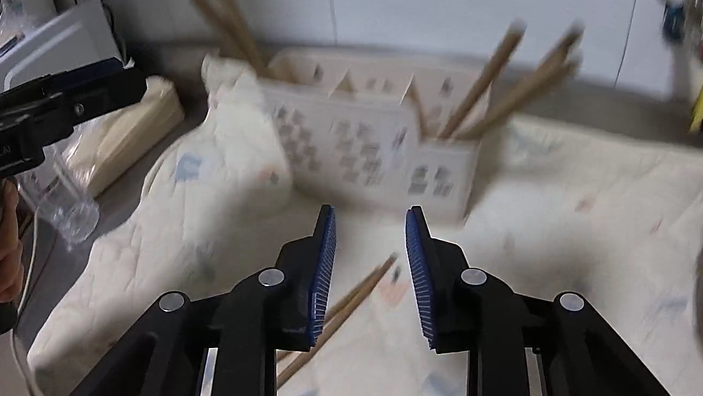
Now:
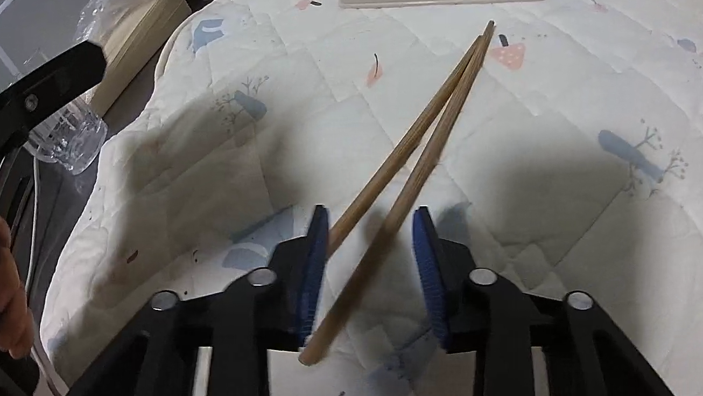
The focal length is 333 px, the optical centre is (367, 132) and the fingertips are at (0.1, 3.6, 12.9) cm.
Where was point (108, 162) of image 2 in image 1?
[98, 259]
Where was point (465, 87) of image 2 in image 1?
[346, 313]
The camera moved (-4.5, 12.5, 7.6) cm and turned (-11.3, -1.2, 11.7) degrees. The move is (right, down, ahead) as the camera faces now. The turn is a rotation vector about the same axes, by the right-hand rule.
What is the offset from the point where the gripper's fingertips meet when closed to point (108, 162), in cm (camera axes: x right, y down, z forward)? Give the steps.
Match in image 1: (98, 259)
Lens distortion: too large to triangulate
Estimated depth ~ 23.5 cm
Right of the camera ~ -23.7 cm
Down from the camera ~ 2.7 cm
From the fingertips = (right, down, depth) - fingertips = (-23.7, 2.7, 23.5) - (0.1, 3.6, 12.9) = (-23.8, -0.9, 10.6) cm
Would the fingertips close on that exact spot? no
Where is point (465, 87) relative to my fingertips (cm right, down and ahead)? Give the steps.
Match in image 1: (346, 313)
Lens distortion: too large to triangulate
Estimated depth ~ 19.3 cm
Right of the camera ~ 5.9 cm
Down from the camera ~ -2.7 cm
From the fingertips = (right, down, depth) - fingertips = (5.9, -2.7, 19.3) - (0.1, 3.6, 12.9) = (5.8, -6.3, 6.4) cm
Would the fingertips close on that exact spot? no
